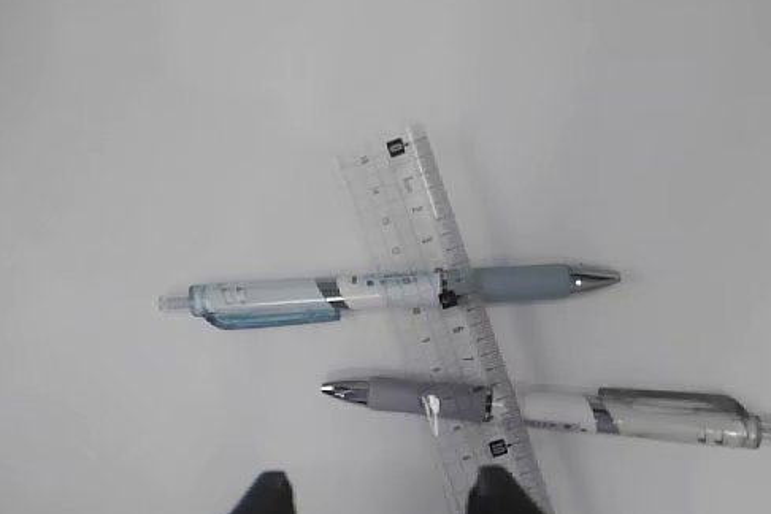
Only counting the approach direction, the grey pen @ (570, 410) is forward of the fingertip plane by 119 mm.
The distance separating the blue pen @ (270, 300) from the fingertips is 141 mm.
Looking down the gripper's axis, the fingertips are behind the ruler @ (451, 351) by 129 mm.
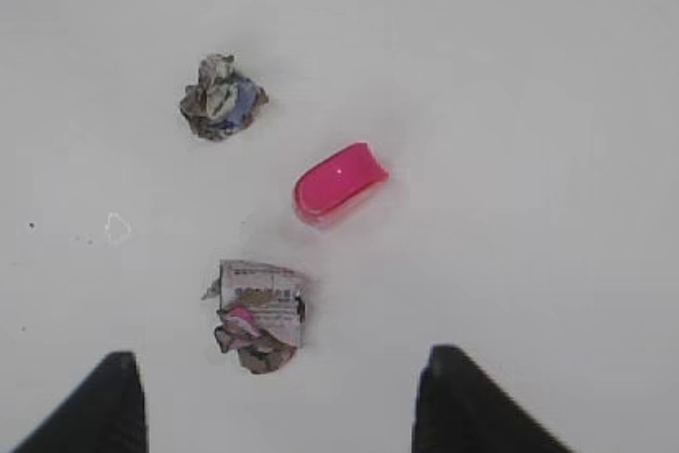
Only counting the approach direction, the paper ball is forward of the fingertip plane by 169 mm.
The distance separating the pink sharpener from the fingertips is 196 mm.
